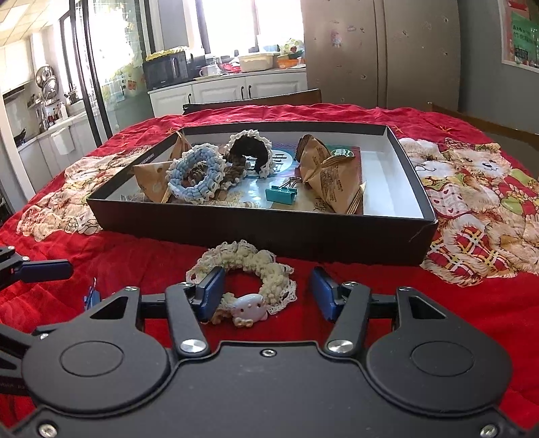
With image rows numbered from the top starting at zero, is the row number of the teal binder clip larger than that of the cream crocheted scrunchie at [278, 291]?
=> no
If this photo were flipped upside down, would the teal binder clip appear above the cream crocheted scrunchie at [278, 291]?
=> no
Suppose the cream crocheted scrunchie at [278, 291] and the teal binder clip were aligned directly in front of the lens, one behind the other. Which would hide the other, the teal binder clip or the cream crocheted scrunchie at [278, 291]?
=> the cream crocheted scrunchie
